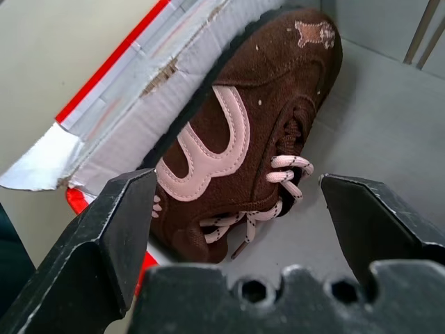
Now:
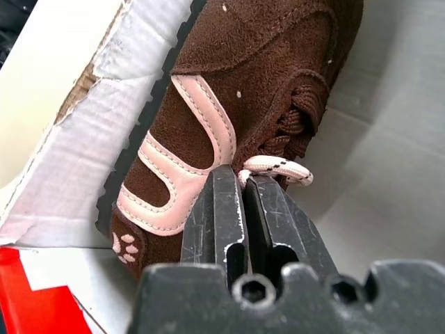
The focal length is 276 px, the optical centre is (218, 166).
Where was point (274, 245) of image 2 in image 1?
[334, 177]
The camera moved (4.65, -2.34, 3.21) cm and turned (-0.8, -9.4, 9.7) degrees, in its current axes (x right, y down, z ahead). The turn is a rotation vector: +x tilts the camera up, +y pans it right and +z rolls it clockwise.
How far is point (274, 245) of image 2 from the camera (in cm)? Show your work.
Match in image 1: (334, 177)
Lens distortion: small
Without the rotation = (334, 177) rotated by (0.8, 9.4, -9.7) degrees = (391, 148)
Disparity in x = 391 - 274 = 117 px
Pixels from centre = 391 - 218 = 173 px
Depth = (focal length * move right - pixels from centre * move ahead) / disparity = (276 * 4.65 - 173 * 3.21) / 117 = (1283.4 - 555.33) / 117 = 728.07 / 117 = 6.2 cm
